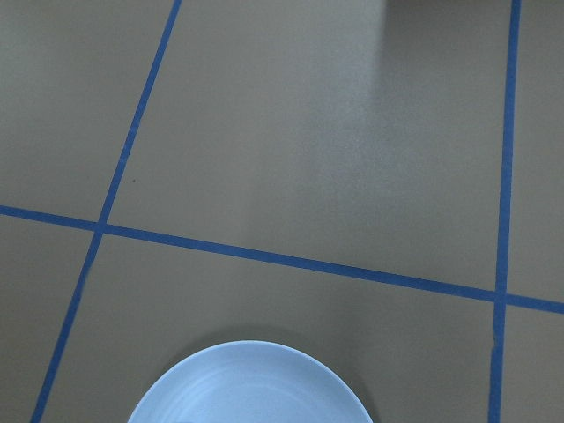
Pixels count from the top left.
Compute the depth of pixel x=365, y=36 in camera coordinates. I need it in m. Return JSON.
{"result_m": 0.471}
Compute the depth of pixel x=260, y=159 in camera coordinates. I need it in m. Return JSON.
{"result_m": 0.439}
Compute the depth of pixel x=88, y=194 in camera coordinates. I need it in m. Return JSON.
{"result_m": 0.448}
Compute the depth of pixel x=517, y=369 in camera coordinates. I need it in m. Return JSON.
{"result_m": 0.357}
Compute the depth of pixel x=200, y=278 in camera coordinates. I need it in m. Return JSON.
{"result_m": 0.409}
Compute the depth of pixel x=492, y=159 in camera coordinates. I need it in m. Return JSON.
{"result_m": 0.414}
